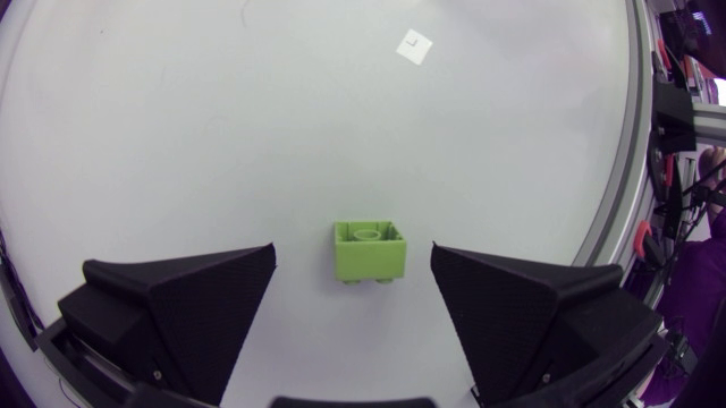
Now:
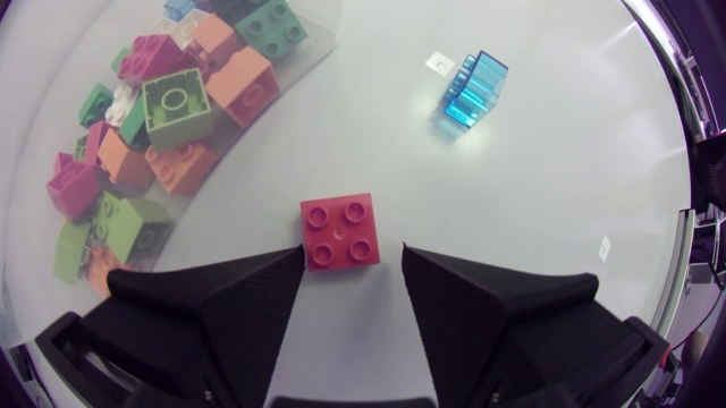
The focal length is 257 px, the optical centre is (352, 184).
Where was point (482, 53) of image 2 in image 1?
out of view
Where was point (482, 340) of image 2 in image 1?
on the gripper
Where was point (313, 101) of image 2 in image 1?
out of view
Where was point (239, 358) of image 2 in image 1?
on the gripper
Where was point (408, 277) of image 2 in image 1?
on the gripper
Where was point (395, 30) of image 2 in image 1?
out of view
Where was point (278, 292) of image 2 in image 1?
on the gripper
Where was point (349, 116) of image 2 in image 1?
out of view
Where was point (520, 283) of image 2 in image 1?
on the gripper
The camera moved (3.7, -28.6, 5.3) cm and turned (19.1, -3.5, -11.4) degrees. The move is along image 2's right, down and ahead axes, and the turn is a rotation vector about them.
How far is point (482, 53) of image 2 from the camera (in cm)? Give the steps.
In image 1: out of view, so can't triangulate
Depth ≈ 11.3 cm
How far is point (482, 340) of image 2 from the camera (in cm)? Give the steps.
In image 1: it moves with the camera, so can't triangulate
Depth ≈ 4.4 cm
